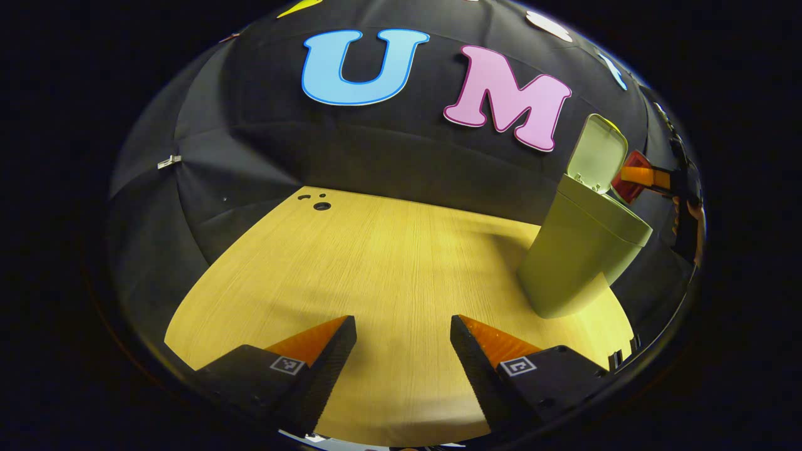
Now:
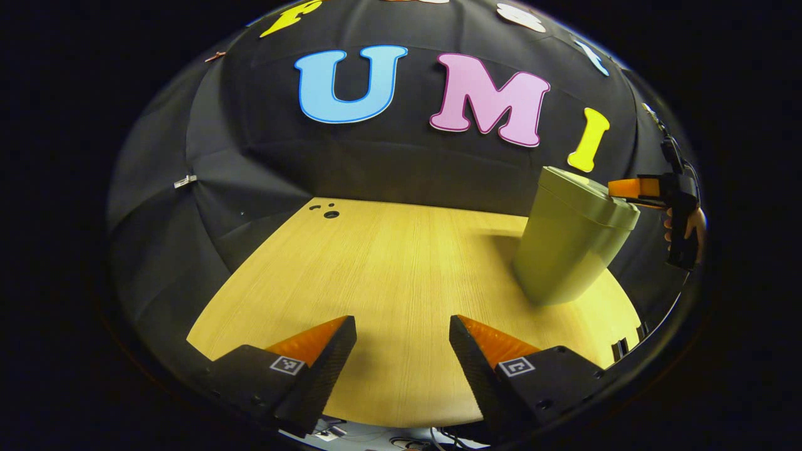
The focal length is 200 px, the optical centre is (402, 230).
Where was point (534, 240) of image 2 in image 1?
[546, 249]
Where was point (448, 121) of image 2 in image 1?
[464, 114]
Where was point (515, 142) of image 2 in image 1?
[530, 145]
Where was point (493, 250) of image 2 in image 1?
[497, 256]
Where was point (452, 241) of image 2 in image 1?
[454, 243]
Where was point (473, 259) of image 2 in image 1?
[478, 265]
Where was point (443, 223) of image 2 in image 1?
[444, 224]
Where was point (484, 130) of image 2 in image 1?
[499, 128]
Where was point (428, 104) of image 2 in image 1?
[444, 95]
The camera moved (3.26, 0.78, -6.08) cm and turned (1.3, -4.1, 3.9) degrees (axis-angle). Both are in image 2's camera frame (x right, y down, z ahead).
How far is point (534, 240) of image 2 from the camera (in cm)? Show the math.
Match in image 1: (546, 249)
Lens distortion: too large to triangulate
Estimated depth ≈ 35.0 cm
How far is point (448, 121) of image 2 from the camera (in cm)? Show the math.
Match in image 1: (464, 114)
Lens distortion: too large to triangulate
Estimated depth ≈ 46.1 cm
